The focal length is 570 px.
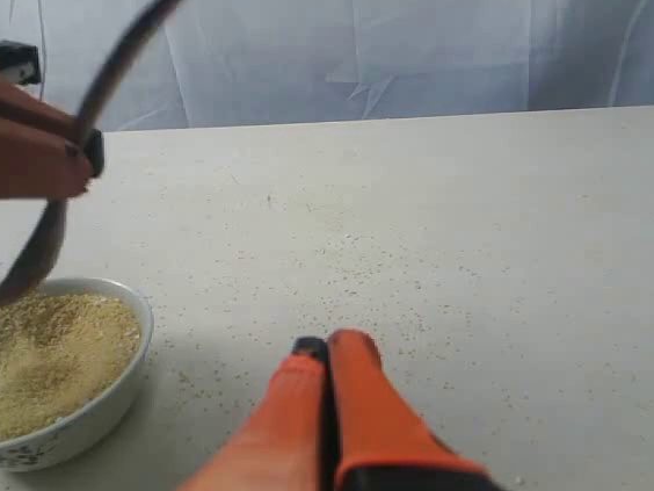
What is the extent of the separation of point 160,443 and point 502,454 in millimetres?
185

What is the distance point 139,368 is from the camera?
31.1 cm

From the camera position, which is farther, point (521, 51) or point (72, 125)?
point (521, 51)

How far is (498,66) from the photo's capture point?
724mm

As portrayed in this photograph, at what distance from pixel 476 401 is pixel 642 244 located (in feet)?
0.703

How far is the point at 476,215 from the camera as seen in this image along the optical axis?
19.41 inches

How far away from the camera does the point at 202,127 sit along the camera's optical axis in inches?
29.97

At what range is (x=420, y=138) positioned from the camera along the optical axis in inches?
24.61

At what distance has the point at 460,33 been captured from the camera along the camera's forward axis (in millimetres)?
697

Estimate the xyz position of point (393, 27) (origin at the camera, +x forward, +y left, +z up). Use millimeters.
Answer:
(696, -82, 268)

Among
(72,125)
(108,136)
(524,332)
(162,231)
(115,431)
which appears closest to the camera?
(72,125)

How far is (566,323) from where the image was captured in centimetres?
38.5

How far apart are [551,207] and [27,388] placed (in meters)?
0.417

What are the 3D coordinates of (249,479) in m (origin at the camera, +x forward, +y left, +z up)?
(0.069, 0.009, -0.028)

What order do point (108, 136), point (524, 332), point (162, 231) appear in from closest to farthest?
point (524, 332) < point (162, 231) < point (108, 136)

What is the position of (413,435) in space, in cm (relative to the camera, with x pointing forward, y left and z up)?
(8.1, -1.2, -2.7)

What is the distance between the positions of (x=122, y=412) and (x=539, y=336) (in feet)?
0.848

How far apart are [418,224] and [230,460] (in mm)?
424

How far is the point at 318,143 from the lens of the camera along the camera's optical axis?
2.074 feet

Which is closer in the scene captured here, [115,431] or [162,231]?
[115,431]

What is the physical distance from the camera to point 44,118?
0.206 m

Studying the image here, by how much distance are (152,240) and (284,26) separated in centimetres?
35.5

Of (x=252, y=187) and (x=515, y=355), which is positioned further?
(x=252, y=187)
